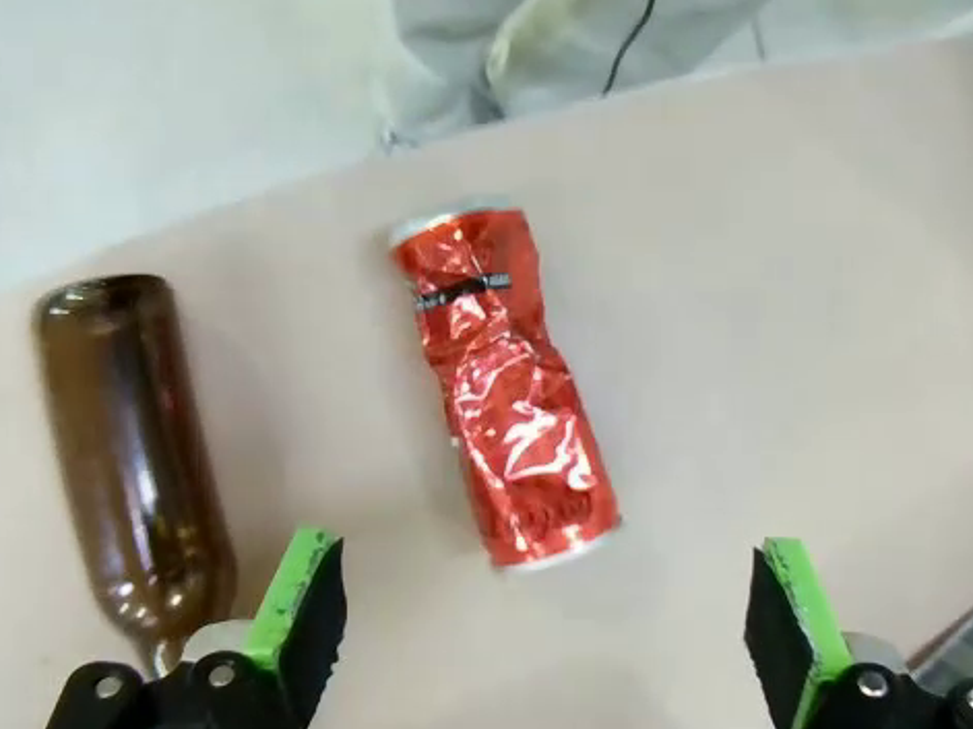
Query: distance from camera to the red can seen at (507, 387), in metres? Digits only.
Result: 0.244
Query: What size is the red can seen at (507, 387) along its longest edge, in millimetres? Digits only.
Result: 119
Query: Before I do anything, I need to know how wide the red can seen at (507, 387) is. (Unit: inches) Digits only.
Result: 1.7
